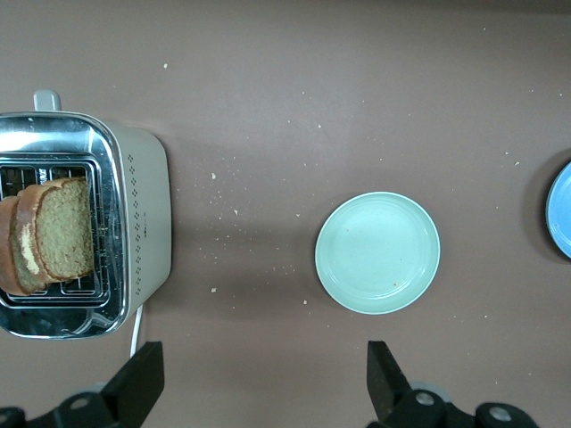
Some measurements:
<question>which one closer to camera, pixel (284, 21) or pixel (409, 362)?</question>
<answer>I'd say pixel (284, 21).</answer>
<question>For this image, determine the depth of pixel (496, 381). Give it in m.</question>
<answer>Roughly 0.609 m from the viewpoint.</answer>
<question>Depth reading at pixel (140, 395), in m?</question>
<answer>About 0.127 m from the camera.</answer>
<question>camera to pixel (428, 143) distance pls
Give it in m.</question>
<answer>Depth: 0.543 m.</answer>
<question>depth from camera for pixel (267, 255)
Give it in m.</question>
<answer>0.561 m, roughly.</answer>
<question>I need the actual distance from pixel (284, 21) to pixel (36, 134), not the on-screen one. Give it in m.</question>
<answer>0.362 m</answer>
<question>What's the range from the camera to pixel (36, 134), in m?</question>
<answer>It's 0.347 m away.</answer>
